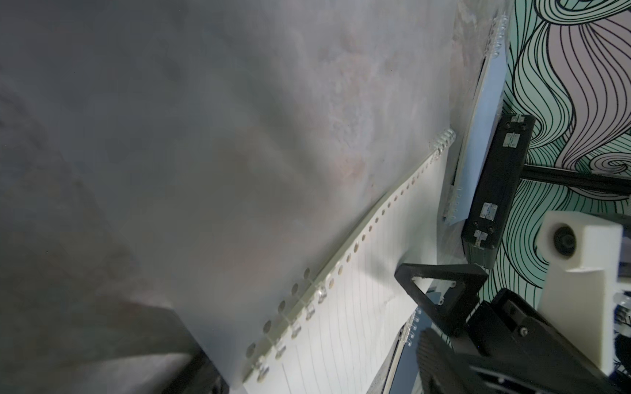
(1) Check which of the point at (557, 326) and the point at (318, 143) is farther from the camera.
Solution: The point at (557, 326).
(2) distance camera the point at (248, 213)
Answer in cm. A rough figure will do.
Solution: 9 centimetres.
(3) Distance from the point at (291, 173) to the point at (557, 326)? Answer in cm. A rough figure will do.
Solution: 21 centimetres.
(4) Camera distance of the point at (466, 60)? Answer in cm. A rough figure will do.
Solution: 25 centimetres.
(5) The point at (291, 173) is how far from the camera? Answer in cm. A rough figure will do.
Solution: 10 centimetres.
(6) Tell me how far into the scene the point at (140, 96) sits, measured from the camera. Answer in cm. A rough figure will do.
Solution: 6 centimetres.
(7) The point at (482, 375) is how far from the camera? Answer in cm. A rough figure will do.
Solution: 14 centimetres.
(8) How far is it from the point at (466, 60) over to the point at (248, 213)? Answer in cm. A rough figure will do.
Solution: 28 centimetres.
